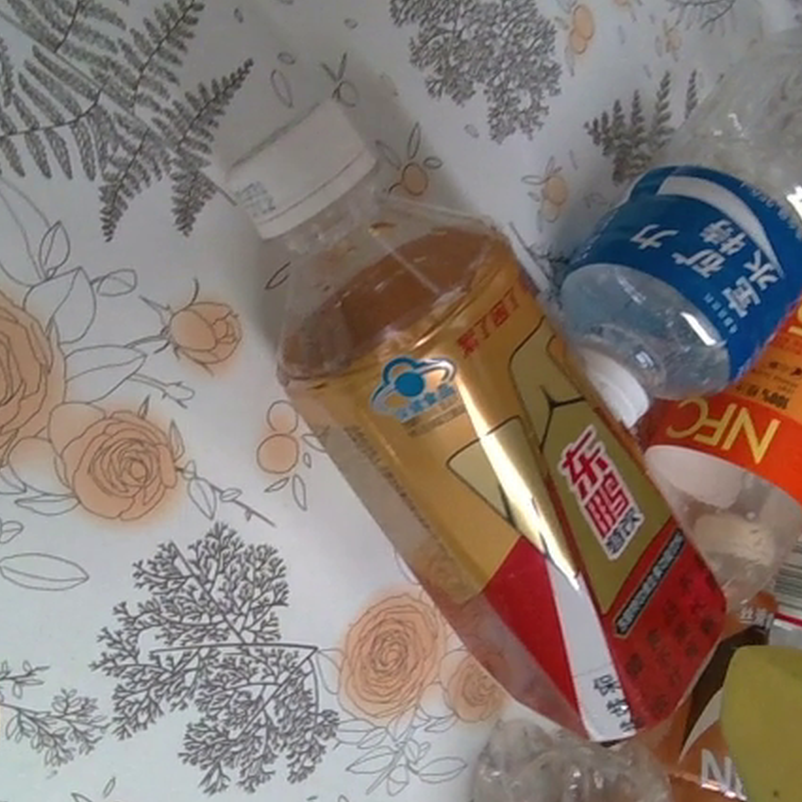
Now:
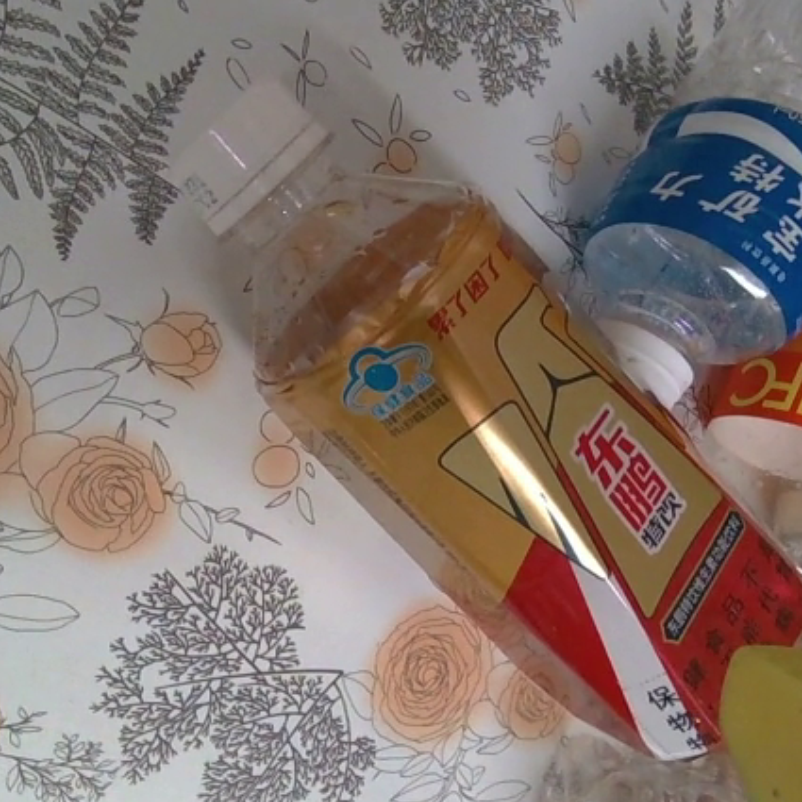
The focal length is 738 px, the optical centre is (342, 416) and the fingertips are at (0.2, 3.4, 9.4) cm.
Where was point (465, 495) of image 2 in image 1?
[465, 495]
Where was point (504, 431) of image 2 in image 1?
[507, 442]
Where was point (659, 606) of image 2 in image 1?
[613, 605]
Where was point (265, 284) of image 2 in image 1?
[305, 288]
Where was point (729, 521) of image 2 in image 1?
[674, 536]
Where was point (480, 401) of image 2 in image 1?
[490, 413]
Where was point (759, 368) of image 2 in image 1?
[694, 406]
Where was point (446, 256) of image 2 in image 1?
[476, 284]
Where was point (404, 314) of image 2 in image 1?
[438, 331]
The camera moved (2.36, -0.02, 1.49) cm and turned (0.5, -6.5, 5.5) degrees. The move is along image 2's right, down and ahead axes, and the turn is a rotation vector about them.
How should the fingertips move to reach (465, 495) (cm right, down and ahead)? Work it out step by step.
Same point in image 1: (465, 495)
Lens distortion: small
With the camera's turn undone = (465, 495) rotated by (-0.5, 6.5, -5.5) degrees = (561, 487)
Shift in x = 561 − 465 = 96 px
Pixels from centre = 561 − 342 = 219 px
Depth = (focal length × move right − pixels from centre × move ahead) / shift = (738 × 2.36 − 219 × 1.49) / 96 = (1741.68 − 326.31) / 96 = 1415.37 / 96 = 14.7 cm
Right of the camera = (x − centre x) × depth / focal length = (465 − 342) × 14.7 / 738 = 2.4 cm
Down from the camera = (y − centre y) × depth / focal length = (495 − 416) × 14.7 / 738 = 1.6 cm
Offset = (right, down, depth) − fingertips = (2.4, 1.6, 14.7) − (0.2, 3.4, 9.4) = (2.2, -1.8, 5.3) cm
If I closed now, would that point be between the fingertips? no
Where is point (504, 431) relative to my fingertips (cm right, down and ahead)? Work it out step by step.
Same point in image 1: (507, 442)
Lens distortion: small
With the camera's turn undone = (507, 442) rotated by (-0.5, 6.5, -5.5) degrees = (600, 429)
Shift in x = 600 − 504 = 96 px
Pixels from centre = 600 − 342 = 258 px
Depth = (focal length × move right − pixels from centre × move ahead) / shift = (738 × 2.36 − 258 × 1.49) / 96 = (1741.68 − 384.42) / 96 = 1357.26 / 96 = 14.1 cm
Right of the camera = (x − centre x) × depth / focal length = (504 − 342) × 14.1 / 738 = 3.1 cm
Down from the camera = (y − centre y) × depth / focal length = (431 − 416) × 14.1 / 738 = 0.3 cm
Offset = (right, down, depth) − fingertips = (3.1, 0.3, 14.1) − (0.2, 3.4, 9.4) = (2.9, -3.1, 4.7) cm
If I closed now, would that point be between the fingertips? no
